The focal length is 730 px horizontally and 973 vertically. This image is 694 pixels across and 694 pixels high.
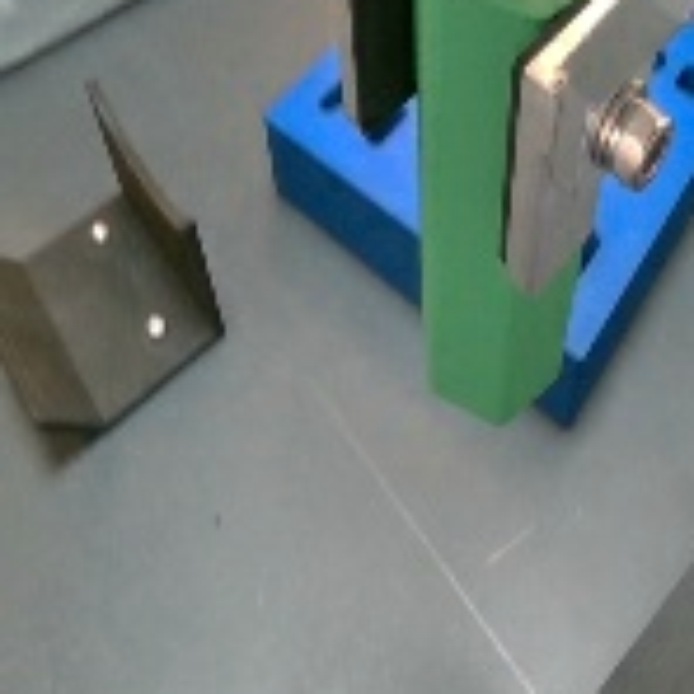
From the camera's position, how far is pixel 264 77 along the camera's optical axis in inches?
21.78

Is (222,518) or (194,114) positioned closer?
(222,518)

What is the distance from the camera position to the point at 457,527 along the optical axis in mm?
377

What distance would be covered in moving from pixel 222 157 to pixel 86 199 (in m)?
0.092

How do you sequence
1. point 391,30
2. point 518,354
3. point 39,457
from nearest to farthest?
point 391,30 < point 518,354 < point 39,457

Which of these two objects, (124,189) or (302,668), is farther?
(124,189)

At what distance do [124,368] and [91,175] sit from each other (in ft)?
0.451

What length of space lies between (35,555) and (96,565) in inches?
1.29

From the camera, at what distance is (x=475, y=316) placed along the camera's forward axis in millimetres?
162

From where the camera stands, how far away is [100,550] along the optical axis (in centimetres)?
39.2

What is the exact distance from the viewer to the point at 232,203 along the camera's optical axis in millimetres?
497

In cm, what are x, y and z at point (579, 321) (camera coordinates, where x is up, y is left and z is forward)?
(1.0, -11.9, 36.4)

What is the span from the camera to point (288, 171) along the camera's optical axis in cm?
46.9

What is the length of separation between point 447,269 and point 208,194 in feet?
1.212

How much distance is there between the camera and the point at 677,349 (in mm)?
410

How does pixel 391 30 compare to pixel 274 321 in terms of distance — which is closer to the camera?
pixel 391 30

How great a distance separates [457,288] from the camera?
159 millimetres

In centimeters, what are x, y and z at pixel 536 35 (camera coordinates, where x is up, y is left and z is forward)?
(3.5, -2.9, 10.7)

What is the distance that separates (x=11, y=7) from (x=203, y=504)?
1.178ft

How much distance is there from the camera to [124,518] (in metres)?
0.399

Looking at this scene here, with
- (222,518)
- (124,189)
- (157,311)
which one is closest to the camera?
(222,518)

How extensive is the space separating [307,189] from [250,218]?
0.045 meters

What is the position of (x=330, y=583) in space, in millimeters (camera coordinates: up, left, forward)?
(-88, 7, 371)
